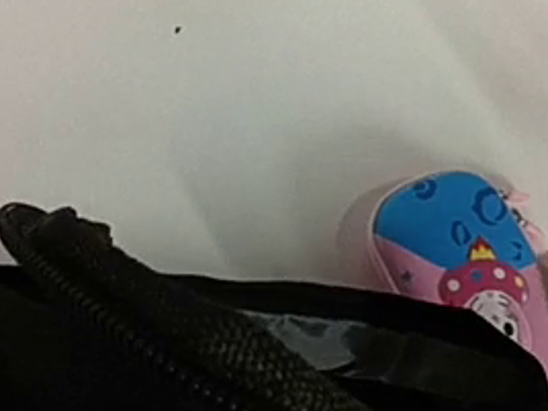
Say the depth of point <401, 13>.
Looks like 47.8 centimetres.
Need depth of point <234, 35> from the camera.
About 43.7 centimetres from the camera.
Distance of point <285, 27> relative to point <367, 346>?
Roughly 24.2 centimetres in a straight line.
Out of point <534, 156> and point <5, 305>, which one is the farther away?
Point <534, 156>, I'd say.
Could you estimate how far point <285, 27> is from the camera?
The camera is 44.8 centimetres from point <285, 27>.
